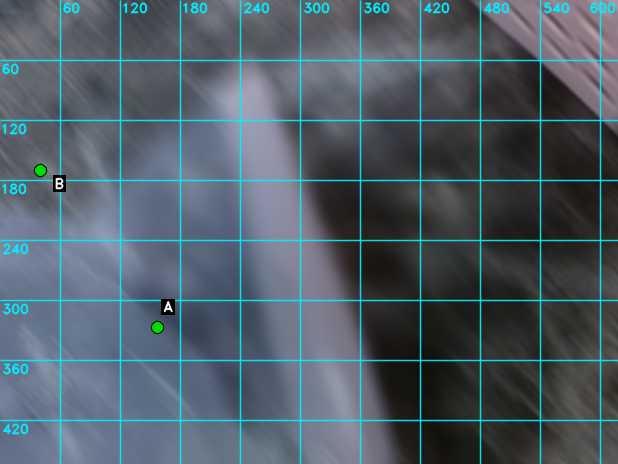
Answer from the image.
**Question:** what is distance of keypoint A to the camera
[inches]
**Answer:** 8.5

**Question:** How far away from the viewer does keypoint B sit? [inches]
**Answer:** 10.1

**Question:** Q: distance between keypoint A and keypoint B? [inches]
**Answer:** 3.7

